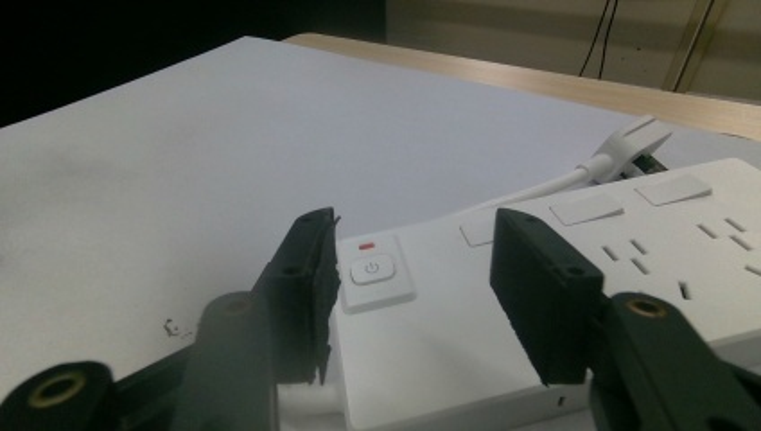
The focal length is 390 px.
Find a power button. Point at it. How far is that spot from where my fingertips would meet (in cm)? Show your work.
Where the fingertips would meet: at (410, 245), depth ≈ 11.2 cm
Power button: at (374, 270), depth ≈ 16.0 cm
Forward = object depth − fingertip depth = 16.0 − 11.2 = 4.8 cm
Right of the fingertips ≈ -1.1 cm
Down from the fingertips ≈ 1.4 cm
Distance = √(forward² + right² + down²) = √(4.8² + (-1.1)² + 1.4²) = 5.1 cm
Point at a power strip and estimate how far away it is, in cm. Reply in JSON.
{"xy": [440, 374], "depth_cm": 12.6}
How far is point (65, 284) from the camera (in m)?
0.210
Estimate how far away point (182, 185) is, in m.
0.272
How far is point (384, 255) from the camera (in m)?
0.166
